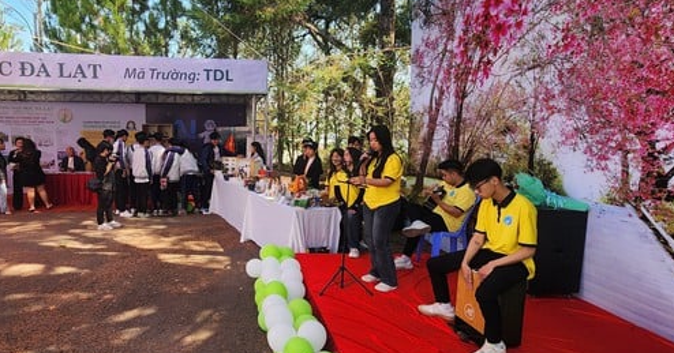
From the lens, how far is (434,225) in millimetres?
4493

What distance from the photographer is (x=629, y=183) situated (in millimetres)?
3301

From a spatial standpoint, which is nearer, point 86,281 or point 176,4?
point 86,281

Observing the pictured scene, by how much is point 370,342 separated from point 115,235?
4520 millimetres

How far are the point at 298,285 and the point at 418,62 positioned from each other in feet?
14.2

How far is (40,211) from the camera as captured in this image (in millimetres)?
7443

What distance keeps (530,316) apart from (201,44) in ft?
47.5

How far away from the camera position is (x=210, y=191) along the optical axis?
8.00 metres

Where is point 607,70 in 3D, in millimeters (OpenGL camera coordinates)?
(2005, 791, -3428)

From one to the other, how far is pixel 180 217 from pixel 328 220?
3.61 metres

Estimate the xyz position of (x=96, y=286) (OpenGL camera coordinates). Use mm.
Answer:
(-2161, -991, -3956)

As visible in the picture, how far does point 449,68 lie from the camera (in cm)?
579

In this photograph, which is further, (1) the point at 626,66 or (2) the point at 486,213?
(1) the point at 626,66

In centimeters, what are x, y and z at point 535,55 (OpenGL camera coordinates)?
(181, 111, -420)

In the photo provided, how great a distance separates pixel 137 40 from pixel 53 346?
15.6 meters

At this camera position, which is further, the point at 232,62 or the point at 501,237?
the point at 232,62

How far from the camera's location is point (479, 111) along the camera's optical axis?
5.13 meters

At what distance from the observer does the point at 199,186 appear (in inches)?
312

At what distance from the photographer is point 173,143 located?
7.46 m

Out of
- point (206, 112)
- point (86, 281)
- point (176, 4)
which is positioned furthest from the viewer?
point (176, 4)

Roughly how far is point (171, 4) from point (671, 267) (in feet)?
54.6

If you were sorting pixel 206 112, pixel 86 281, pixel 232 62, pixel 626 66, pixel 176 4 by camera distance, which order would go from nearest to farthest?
pixel 626 66 < pixel 86 281 < pixel 232 62 < pixel 206 112 < pixel 176 4

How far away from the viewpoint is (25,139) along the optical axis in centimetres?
719
